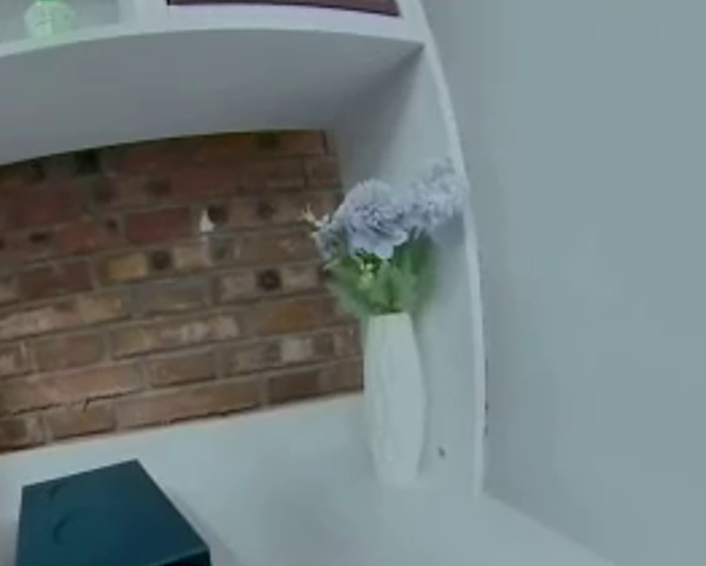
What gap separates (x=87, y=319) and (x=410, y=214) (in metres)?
0.47

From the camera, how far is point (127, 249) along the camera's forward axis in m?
0.57

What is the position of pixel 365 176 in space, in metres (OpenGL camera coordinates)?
(0.021, 0.150, -0.612)

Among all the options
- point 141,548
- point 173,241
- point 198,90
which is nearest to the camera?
point 141,548

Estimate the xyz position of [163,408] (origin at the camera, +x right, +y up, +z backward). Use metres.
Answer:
(-0.292, -0.195, -0.572)

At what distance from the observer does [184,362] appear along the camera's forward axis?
0.59m

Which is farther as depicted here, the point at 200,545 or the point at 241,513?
the point at 241,513

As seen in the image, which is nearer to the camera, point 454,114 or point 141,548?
point 141,548

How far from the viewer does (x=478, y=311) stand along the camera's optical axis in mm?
470

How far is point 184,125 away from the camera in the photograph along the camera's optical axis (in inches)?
21.02

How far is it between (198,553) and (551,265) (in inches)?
15.56

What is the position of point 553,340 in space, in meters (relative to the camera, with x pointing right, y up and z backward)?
(0.192, -0.047, -0.402)

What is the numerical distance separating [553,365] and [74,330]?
2.028 ft

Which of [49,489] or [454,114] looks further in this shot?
[454,114]

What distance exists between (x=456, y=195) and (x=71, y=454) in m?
0.57

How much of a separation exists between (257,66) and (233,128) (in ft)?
0.53

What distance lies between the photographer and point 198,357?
607mm

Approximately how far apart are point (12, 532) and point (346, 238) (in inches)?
21.45

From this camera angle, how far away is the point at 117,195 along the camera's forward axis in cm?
56.5

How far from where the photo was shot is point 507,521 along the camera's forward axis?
40.7 centimetres

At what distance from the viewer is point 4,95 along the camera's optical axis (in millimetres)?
309

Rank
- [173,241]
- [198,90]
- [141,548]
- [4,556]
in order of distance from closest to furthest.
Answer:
1. [141,548]
2. [4,556]
3. [198,90]
4. [173,241]

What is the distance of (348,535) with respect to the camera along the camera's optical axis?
1.262 feet
